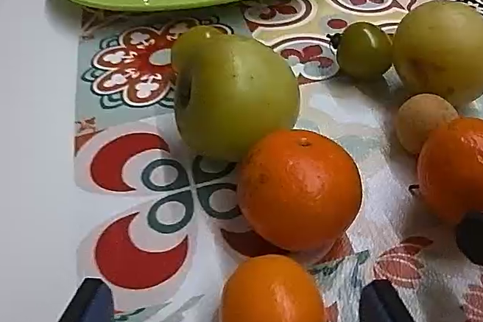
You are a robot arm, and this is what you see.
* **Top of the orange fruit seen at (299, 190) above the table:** 1.4 in
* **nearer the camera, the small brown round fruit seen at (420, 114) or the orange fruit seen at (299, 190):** the orange fruit
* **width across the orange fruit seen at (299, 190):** 1.5 in
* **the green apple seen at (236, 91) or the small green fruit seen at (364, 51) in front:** the green apple
